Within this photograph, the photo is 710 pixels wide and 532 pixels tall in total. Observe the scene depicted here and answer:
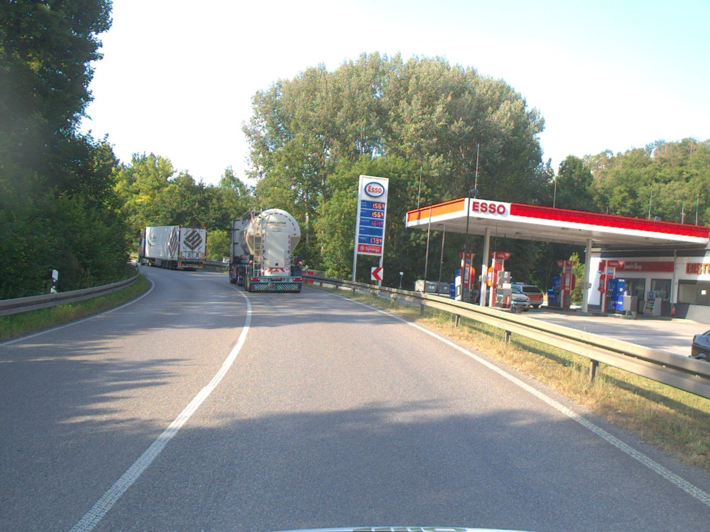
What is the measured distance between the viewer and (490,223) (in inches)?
1659

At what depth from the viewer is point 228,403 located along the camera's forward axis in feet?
25.7

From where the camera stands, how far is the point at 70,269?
27573mm

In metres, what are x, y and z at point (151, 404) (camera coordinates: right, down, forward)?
(-2.18, 1.41, 7.71)

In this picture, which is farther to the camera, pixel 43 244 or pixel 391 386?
pixel 43 244

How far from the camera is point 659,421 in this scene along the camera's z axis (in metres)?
6.88

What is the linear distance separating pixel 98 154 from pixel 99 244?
7030 millimetres

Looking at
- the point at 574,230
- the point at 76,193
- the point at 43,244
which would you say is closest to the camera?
the point at 43,244

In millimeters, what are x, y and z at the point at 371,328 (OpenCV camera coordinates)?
(382, 1415, 16946)

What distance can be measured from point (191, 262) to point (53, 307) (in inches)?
1936

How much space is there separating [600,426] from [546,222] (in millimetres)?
33014

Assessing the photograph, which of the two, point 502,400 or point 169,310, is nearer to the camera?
point 502,400

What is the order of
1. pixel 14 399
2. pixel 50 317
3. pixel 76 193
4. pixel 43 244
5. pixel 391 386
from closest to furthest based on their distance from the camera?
pixel 14 399 → pixel 391 386 → pixel 50 317 → pixel 43 244 → pixel 76 193

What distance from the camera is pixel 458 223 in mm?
42492

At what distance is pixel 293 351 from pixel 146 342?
119 inches

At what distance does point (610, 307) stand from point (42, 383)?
3799 cm

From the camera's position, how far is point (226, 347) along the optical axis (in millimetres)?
12863

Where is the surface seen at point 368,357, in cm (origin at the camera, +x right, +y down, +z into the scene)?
(23, 143, 1182)

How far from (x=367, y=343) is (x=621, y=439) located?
7.79 meters

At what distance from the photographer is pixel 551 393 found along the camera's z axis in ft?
28.2

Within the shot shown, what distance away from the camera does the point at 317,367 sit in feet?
35.0

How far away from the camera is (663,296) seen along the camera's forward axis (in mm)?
44823

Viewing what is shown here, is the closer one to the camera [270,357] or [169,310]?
[270,357]
